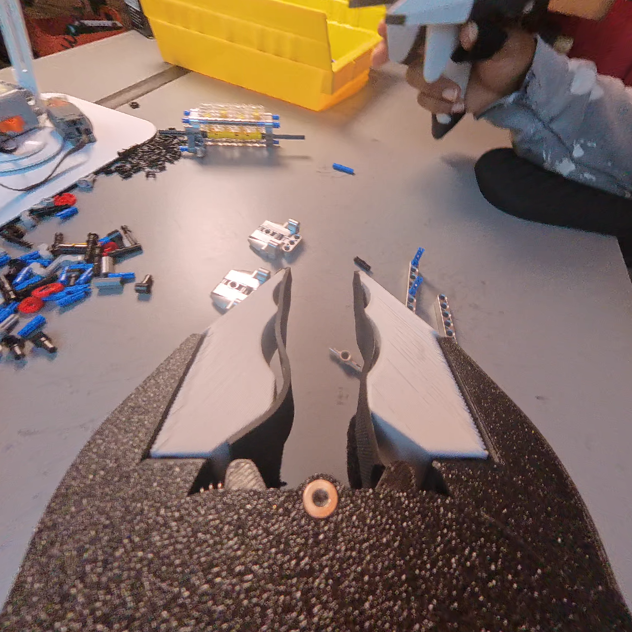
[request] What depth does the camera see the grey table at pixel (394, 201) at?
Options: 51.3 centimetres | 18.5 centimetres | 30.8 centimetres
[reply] 30.8 centimetres
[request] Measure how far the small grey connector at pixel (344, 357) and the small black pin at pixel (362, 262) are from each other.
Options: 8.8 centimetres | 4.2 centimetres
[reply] 8.8 centimetres
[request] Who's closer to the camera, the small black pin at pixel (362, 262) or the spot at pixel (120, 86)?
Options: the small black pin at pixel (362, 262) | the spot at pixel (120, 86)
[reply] the small black pin at pixel (362, 262)
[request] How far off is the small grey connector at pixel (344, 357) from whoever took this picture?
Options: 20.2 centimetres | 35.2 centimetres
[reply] 20.2 centimetres
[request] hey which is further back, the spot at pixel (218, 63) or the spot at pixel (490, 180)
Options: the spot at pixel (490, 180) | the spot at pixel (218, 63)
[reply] the spot at pixel (218, 63)
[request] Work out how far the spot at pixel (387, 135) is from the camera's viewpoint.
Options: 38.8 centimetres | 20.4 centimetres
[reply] 38.8 centimetres
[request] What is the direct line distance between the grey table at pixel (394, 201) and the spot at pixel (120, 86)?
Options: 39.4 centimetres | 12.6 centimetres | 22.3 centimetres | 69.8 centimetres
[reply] 39.4 centimetres
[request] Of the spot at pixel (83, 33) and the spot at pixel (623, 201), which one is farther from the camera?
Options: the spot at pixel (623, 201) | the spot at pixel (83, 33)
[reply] the spot at pixel (83, 33)
